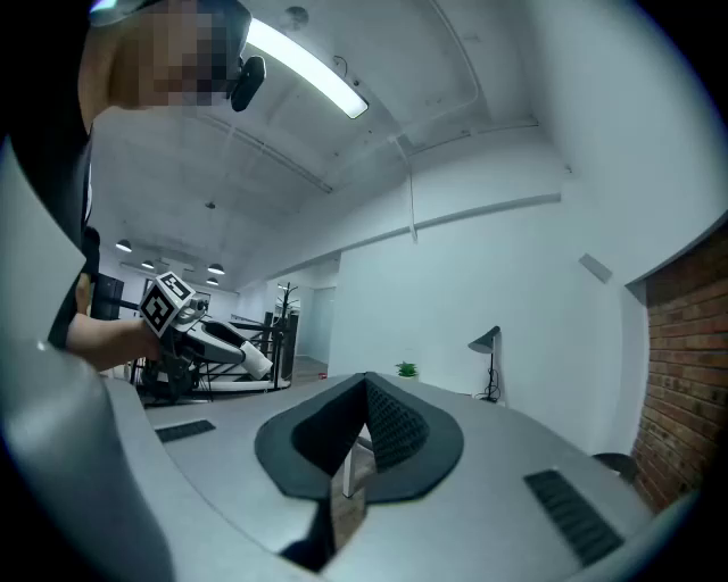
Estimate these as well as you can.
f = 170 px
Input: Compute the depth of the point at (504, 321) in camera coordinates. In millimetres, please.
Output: Approximately 938 millimetres.
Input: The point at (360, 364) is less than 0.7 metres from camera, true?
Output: no
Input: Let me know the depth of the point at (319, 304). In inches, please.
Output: That's 206.0 inches.
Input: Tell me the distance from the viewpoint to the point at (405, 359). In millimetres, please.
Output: It's roughly 1335 millimetres from the lens.
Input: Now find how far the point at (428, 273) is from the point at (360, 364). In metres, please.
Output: Best guess: 1.077 metres.
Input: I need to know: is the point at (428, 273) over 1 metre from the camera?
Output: yes
